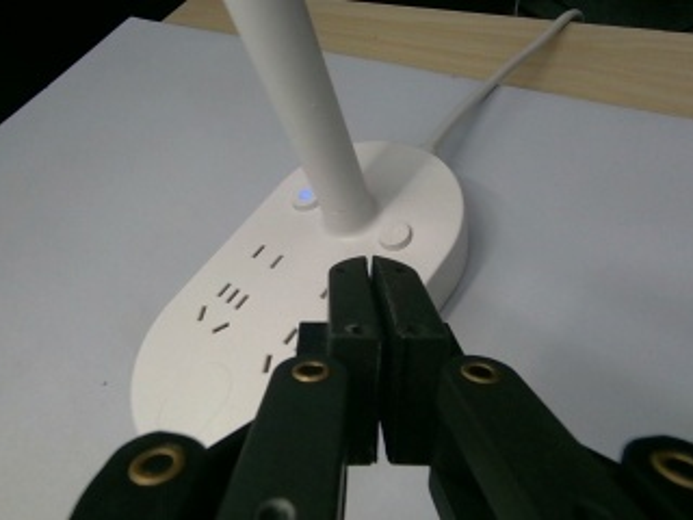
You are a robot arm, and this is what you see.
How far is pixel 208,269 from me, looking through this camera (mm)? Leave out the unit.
221

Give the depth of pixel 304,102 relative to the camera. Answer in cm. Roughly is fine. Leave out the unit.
16

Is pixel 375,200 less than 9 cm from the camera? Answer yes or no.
no

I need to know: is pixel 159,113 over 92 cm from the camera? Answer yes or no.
no

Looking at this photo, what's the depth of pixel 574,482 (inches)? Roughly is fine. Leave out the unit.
2

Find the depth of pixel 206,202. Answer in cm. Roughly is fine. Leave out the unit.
29

